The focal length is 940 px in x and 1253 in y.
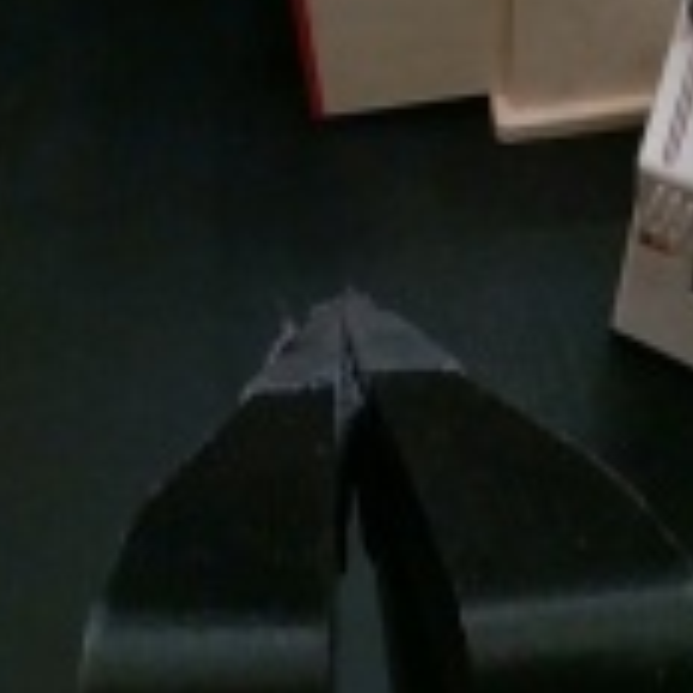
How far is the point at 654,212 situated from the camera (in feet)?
1.165

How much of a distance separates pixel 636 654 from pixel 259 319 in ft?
1.220

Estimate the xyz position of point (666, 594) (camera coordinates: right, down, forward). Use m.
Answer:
(0.026, 0.015, 0.080)

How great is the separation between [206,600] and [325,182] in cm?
41.2

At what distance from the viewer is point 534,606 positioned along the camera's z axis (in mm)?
79

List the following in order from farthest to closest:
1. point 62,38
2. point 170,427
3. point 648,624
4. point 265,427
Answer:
1. point 62,38
2. point 170,427
3. point 265,427
4. point 648,624

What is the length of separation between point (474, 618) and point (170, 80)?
0.479 meters

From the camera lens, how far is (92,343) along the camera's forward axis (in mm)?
442

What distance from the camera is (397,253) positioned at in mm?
456

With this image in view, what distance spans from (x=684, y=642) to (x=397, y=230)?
1.284 ft

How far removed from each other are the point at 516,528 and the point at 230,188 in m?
0.410

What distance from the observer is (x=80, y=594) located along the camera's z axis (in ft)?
1.251

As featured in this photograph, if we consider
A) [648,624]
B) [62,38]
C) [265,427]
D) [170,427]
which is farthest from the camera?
[62,38]

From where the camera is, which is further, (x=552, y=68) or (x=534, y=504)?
(x=552, y=68)

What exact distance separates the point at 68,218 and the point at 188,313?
0.087 meters

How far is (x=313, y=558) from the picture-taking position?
0.084 meters

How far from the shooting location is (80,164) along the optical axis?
49.9 centimetres

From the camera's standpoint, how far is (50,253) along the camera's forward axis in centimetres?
47.0

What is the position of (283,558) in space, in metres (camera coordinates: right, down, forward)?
(-0.006, 0.014, 0.083)

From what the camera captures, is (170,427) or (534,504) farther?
(170,427)

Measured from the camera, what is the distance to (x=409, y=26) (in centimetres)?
45.9

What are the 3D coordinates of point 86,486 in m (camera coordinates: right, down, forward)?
(-0.112, 0.045, 0.405)

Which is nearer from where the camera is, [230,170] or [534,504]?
[534,504]
